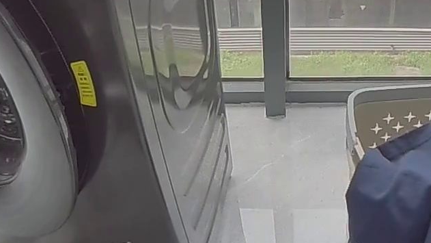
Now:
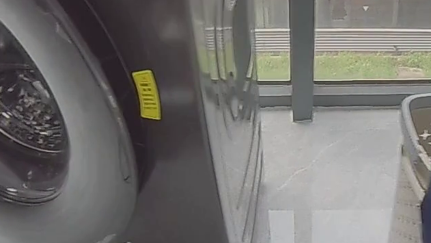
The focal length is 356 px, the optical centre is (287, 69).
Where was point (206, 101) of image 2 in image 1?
[138, 93]
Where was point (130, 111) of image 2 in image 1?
[71, 100]
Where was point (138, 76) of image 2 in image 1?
[75, 67]
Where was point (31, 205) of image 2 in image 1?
out of view
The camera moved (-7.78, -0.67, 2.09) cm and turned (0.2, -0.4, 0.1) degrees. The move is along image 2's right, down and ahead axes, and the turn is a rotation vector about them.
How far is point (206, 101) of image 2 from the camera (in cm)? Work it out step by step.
Same point in image 1: (138, 93)
Lens distortion: too large to triangulate
Depth ≈ 33.9 cm
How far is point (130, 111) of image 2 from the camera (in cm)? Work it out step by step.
Same point in image 1: (71, 100)
Lens distortion: too large to triangulate
Depth ≈ 32.7 cm
